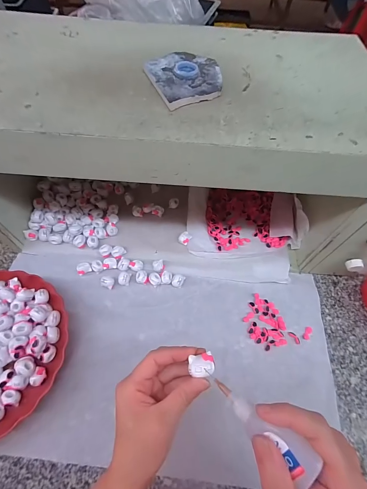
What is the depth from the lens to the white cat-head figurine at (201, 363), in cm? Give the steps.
Edges: (188, 365), (214, 365)
True size parallel to the image plane: about 2.6 cm
Size in the image = 214 - 188 = 26 px
Focal length: about 240 px
Distance from the camera = focal length * true size / size in the image = 240 * 2.6 / 26 = 24.0 cm
